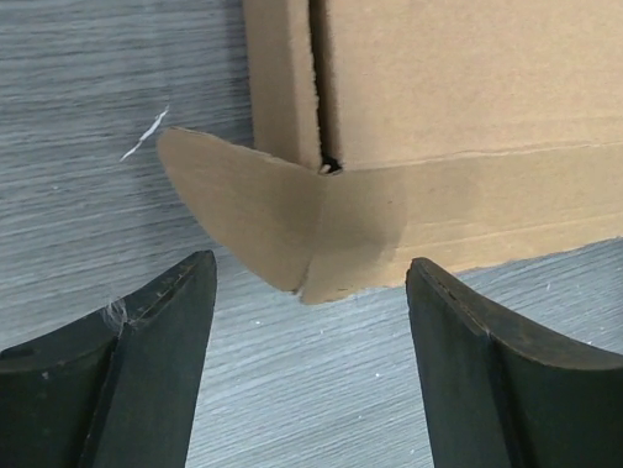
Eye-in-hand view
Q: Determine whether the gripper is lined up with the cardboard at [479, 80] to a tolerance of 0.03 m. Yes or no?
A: No.
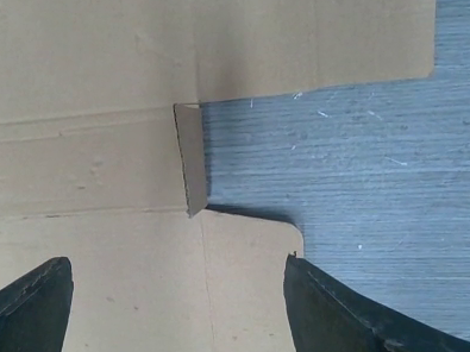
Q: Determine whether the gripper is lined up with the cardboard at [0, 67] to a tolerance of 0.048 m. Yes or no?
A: No.
